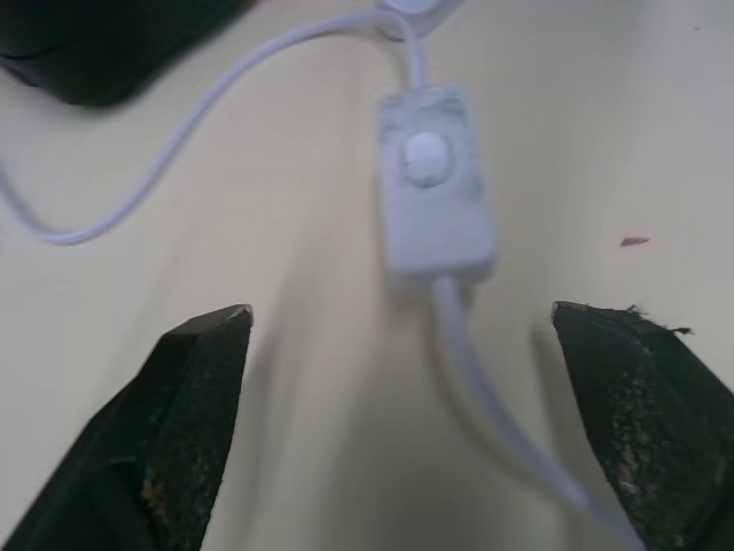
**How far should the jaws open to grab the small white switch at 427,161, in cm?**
1.2

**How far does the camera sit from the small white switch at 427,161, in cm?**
11.2

